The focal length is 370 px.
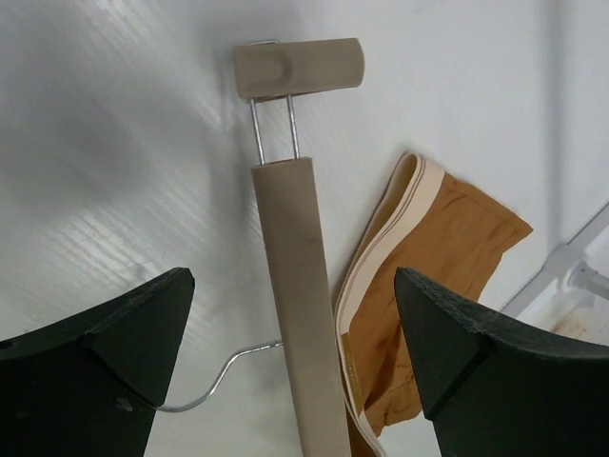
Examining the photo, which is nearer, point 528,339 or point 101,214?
point 528,339

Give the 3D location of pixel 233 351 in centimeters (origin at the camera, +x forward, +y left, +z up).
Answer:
(25.2, 5.0, -8.0)

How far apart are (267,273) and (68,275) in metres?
0.109

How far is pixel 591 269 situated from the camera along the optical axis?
452mm

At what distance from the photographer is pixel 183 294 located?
141 millimetres

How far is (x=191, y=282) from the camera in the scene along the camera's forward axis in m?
0.155

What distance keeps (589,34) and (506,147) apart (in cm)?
11.4

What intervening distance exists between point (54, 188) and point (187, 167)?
0.186 ft

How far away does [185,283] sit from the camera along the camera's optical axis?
14.5cm

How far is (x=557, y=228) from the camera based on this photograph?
0.445 m

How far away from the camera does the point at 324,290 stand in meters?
0.195

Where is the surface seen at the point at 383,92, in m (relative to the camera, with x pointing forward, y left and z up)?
(0.225, -0.047, 0.086)

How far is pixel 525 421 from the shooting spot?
6.5cm

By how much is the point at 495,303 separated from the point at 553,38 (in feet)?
0.929

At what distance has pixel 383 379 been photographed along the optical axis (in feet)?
1.169

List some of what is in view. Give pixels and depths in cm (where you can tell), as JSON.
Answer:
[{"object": "bare bench", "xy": [115, 143], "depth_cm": 16.1}, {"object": "wire hook", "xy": [216, 382]}]

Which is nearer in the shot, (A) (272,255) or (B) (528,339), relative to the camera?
(B) (528,339)
